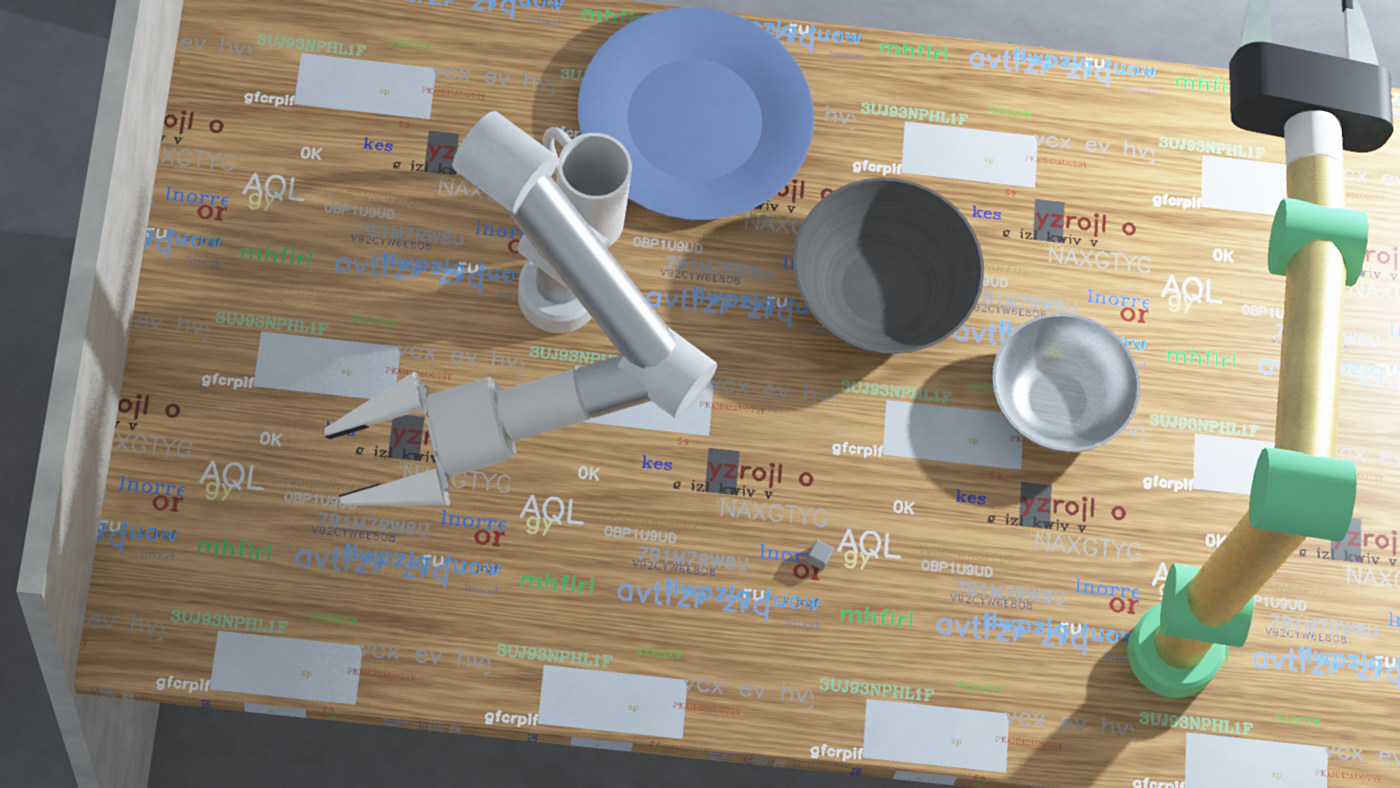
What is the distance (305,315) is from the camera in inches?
120.38

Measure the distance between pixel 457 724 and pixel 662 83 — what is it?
65.3 centimetres

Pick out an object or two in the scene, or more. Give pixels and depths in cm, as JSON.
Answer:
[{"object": "bowl", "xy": [1066, 382], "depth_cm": 309.3}]

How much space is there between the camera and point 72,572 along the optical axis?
2822mm

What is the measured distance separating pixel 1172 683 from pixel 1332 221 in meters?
0.472

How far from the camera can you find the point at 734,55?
3.185m

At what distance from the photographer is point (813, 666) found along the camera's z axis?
9.756 ft

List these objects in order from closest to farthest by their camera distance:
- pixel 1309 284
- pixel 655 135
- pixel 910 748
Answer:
pixel 1309 284 < pixel 910 748 < pixel 655 135

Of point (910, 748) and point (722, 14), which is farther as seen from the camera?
point (722, 14)

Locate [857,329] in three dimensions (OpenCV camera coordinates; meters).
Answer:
(0.144, -0.059, 3.090)

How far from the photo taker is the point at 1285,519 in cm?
254.0

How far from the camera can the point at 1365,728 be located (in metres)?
2.996

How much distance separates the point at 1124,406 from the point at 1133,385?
21mm

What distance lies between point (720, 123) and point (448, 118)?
0.835 ft

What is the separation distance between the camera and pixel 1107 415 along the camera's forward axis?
3074 millimetres

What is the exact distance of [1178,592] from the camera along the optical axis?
2847mm

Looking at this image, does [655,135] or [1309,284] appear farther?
[655,135]

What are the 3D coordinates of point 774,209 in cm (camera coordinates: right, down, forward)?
(6.9, -17.2, 313.8)
